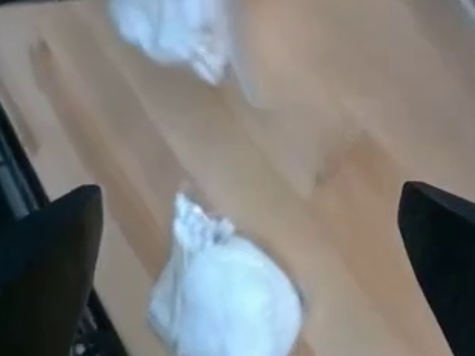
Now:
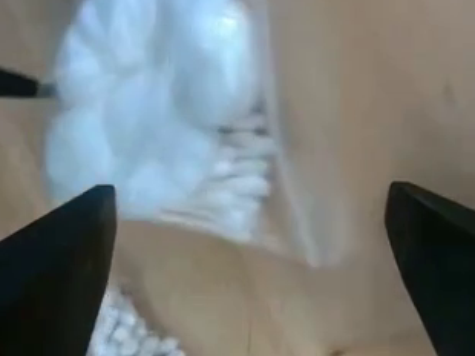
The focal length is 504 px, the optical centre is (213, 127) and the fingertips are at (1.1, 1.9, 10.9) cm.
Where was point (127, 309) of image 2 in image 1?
[194, 205]
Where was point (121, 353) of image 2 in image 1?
[194, 230]
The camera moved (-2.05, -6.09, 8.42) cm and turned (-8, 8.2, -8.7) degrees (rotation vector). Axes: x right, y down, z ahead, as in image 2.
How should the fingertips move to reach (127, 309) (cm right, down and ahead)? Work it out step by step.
In image 1: (194, 205)
Lens distortion: small
With the camera's turn undone = (194, 205) rotated by (8, -8.2, 8.7) degrees = (115, 126)
Parallax in y = 126 - 309 = -183 px
Pixels from centre = 126 - 127 = -1 px
Depth = (focal length * move down - pixels from centre * move ahead) / parallax = (504 * (-6.09) - (-1) * 8.42) / (-183) = (-3069.36 - (-8.42)) / (-183) = -3060.94 / (-183) = 16.7 cm
Right of the camera = (x - centre x) * depth / focal length = (127 - 213) * 16.7 / 504 = -2.8 cm
Down from the camera = (y - centre y) * depth / focal length = (309 - 127) * 16.7 / 504 = 6.0 cm
Offset = (right, down, depth) - fingertips = (-2.8, 6.0, 16.7) - (1.1, 1.9, 10.9) = (-3.9, 4.1, 5.8) cm
Would the fingertips close on that exact spot? no
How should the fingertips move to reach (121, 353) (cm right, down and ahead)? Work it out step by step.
In image 1: (194, 230)
Lens distortion: small
With the camera's turn undone = (194, 230) rotated by (8, -8.2, 8.7) degrees = (112, 150)
Parallax in y = 150 - 353 = -203 px
Pixels from centre = 150 - 127 = 23 px
Depth = (focal length * move down - pixels from centre * move ahead) / parallax = (504 * (-6.09) - 23 * 8.42) / (-203) = (-3069.36 - 193.66) / (-203) = -3263.02 / (-203) = 16.1 cm
Right of the camera = (x - centre x) * depth / focal length = (121 - 213) * 16.1 / 504 = -2.9 cm
Down from the camera = (y - centre y) * depth / focal length = (353 - 127) * 16.1 / 504 = 7.2 cm
Offset = (right, down, depth) - fingertips = (-2.9, 7.2, 16.1) - (1.1, 1.9, 10.9) = (-4.0, 5.3, 5.2) cm
Would the fingertips close on that exact spot? no
